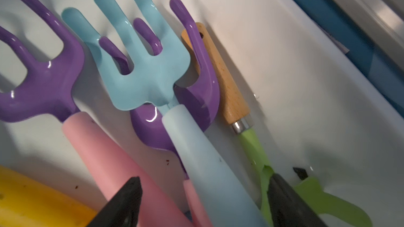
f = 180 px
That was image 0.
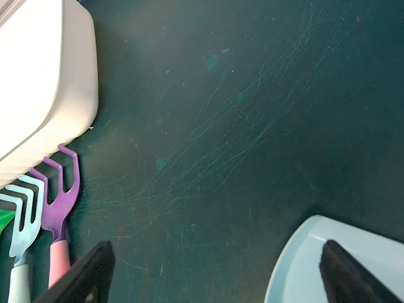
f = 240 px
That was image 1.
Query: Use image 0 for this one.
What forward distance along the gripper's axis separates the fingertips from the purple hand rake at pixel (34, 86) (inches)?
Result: 2 inches
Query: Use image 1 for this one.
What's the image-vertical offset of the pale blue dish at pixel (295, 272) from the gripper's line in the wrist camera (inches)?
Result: down 3 inches
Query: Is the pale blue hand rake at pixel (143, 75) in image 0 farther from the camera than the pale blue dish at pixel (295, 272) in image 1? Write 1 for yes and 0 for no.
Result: 0
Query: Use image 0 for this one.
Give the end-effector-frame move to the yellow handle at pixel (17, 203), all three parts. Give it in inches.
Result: left 4 inches, down 1 inch, forward 0 inches
